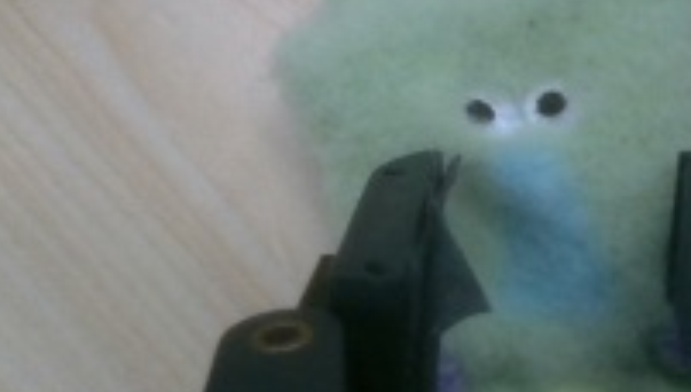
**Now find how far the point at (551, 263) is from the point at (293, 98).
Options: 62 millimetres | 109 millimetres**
62 millimetres

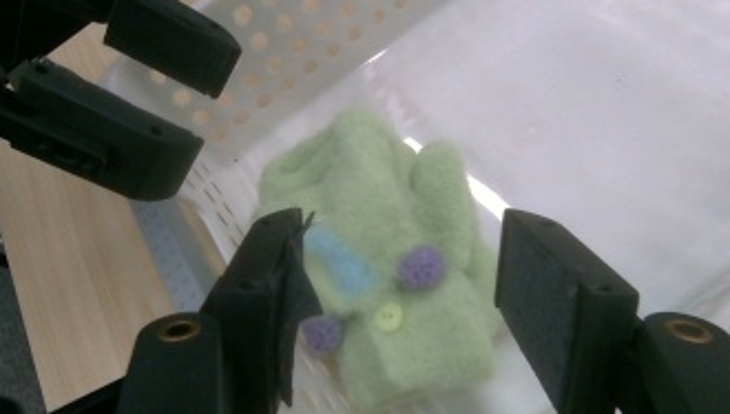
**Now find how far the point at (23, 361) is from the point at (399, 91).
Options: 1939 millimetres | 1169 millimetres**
1169 millimetres

